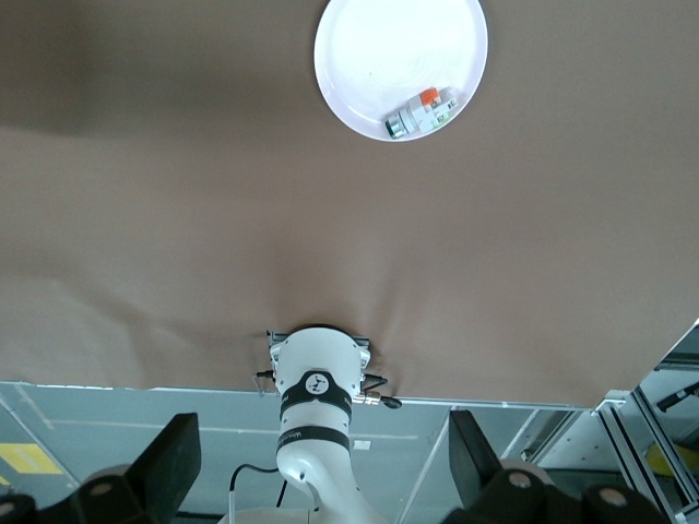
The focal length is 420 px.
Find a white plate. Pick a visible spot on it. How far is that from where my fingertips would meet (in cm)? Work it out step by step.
Where the fingertips would meet: at (324, 417), depth ≈ 16.4 cm
White plate: at (384, 51), depth ≈ 46.0 cm
Ahead = object depth - fingertip depth = 46.0 - 16.4 = 29.6 cm
Right of the fingertips ≈ 4.7 cm
Down from the fingertips ≈ -29.2 cm
Total distance = sqrt(ahead^2 + right^2 + down^2) = sqrt(29.6^2 + 4.7^2 + (-29.2)^2) = 41.8 cm
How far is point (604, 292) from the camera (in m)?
0.70
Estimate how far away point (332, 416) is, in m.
0.65
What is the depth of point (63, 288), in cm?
70.3
